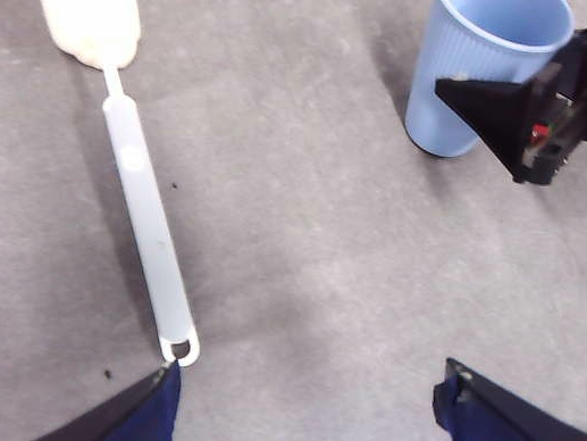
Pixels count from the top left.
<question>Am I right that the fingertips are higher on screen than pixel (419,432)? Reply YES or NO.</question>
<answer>YES.</answer>
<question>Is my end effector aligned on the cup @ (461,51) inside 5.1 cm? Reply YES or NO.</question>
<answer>NO.</answer>
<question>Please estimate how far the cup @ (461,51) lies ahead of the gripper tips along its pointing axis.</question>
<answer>About 21 cm, forward only.</answer>
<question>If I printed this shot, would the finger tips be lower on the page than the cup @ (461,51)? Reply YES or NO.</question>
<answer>YES.</answer>
